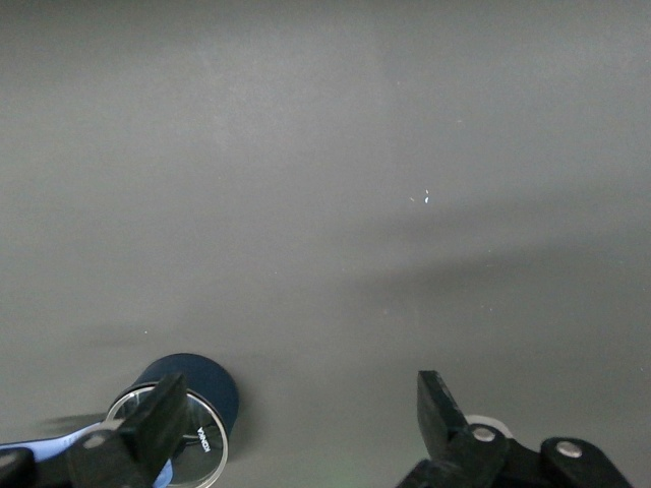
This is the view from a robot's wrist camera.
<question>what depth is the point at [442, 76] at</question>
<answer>About 473 mm</answer>
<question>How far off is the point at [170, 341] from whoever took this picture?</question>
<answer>About 588 mm</answer>
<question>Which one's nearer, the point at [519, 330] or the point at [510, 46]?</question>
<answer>The point at [510, 46]</answer>
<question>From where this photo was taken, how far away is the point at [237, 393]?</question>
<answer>About 605 mm</answer>
